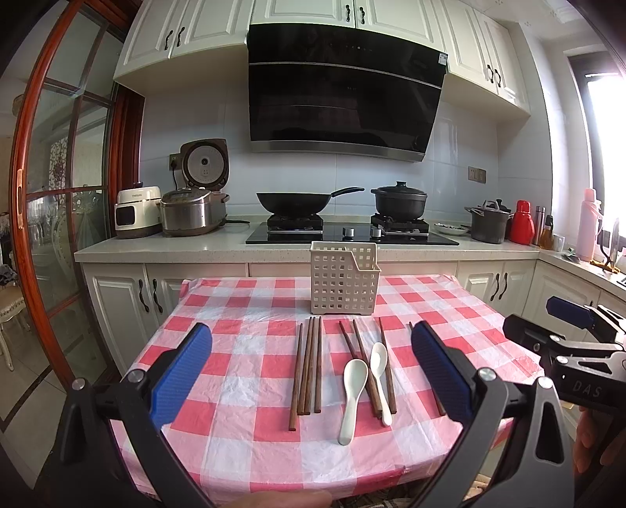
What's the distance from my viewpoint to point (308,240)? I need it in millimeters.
around 799 mm
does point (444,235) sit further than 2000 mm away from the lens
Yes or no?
no
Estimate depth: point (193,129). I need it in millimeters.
around 1092 mm
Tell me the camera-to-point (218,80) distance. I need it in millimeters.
around 1014 mm
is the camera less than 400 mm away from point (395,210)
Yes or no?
no
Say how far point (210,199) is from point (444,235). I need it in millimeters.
around 1075 mm
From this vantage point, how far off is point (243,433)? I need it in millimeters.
around 228 mm
